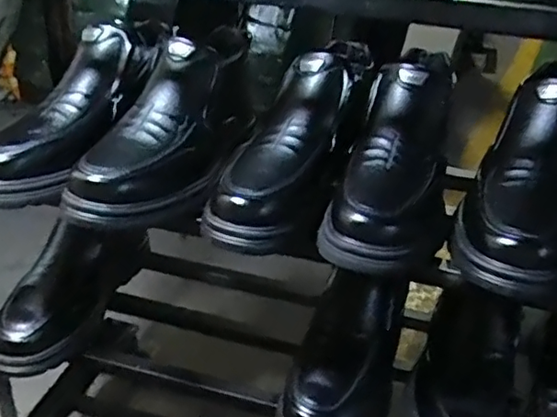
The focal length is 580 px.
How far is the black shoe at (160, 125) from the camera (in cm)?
54.9
